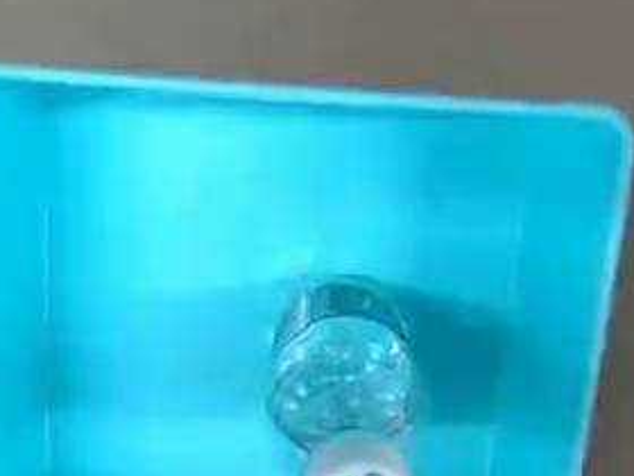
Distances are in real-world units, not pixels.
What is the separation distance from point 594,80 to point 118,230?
22.4 centimetres

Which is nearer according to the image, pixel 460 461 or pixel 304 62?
pixel 304 62

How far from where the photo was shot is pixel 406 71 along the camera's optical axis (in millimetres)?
397

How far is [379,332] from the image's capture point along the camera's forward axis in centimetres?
32.8

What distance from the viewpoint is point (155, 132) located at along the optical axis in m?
0.400

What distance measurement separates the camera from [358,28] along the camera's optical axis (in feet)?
1.291

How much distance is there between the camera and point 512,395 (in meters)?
0.401

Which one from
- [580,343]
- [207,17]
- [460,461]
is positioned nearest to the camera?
[580,343]

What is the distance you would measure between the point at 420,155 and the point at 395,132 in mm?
15

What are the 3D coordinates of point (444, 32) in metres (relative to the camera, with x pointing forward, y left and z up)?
(0.394, -0.056, 0.089)

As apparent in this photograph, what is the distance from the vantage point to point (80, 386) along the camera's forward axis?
41.9cm

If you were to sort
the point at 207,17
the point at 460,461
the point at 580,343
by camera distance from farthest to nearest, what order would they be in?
1. the point at 460,461
2. the point at 207,17
3. the point at 580,343

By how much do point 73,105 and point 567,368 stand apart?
0.240 m

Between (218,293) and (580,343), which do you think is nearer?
(580,343)

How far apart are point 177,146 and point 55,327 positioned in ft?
0.342

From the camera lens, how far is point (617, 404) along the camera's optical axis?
1.393 ft

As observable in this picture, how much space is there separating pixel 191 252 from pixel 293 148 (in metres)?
0.067

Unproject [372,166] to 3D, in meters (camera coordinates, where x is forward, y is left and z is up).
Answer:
(0.403, -0.025, 0.031)

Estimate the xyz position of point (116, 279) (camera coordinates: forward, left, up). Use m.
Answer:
(0.410, 0.094, -0.020)

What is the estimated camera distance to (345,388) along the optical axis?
0.308 metres

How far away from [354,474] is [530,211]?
193 millimetres

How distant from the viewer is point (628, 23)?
0.394 meters

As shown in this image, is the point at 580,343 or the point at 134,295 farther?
the point at 134,295
